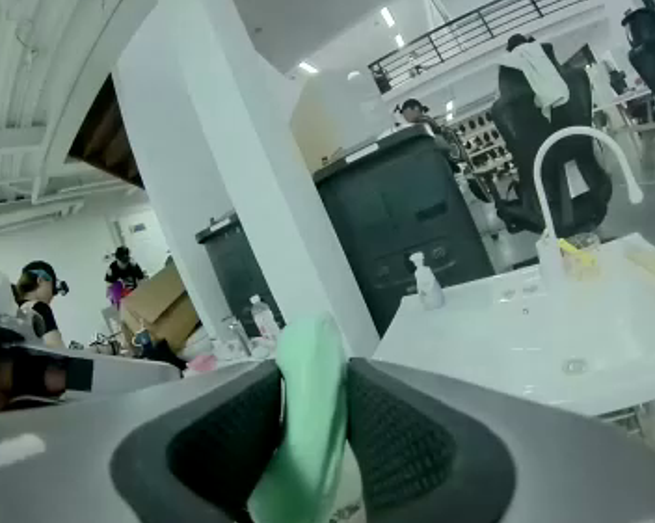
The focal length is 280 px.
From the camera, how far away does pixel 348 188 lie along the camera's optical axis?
41.98 inches

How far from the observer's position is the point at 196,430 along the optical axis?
6.6 centimetres

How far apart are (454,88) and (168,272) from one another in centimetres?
611.4

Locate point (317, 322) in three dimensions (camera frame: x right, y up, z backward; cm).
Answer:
(-0.4, -2.4, -11.0)

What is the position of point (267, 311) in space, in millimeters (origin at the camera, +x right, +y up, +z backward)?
(-204, -173, -951)

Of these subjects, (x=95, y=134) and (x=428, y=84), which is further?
(x=428, y=84)

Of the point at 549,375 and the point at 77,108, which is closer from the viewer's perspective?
the point at 549,375

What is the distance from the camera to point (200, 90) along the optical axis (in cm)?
82.9

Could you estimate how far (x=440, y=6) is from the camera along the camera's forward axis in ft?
14.237

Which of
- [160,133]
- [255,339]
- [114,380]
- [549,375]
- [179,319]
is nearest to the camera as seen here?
[114,380]

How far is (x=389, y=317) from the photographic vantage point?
3.857 ft

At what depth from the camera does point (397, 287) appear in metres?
1.123

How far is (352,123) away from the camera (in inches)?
78.71

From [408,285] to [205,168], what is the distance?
46.69 inches

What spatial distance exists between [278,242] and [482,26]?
6706 millimetres

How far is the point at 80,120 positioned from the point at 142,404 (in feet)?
8.905

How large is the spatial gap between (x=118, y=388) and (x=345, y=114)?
221.2cm

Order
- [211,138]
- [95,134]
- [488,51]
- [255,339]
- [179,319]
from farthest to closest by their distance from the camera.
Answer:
1. [488,51]
2. [95,134]
3. [179,319]
4. [255,339]
5. [211,138]

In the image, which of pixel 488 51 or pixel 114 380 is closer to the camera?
pixel 114 380

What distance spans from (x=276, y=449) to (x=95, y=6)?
2012mm

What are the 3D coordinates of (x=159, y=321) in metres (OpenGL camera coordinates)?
(-1.040, -0.396, -1.604)

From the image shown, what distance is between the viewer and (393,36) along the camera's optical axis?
5.067 m

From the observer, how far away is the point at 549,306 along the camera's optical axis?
56.3cm
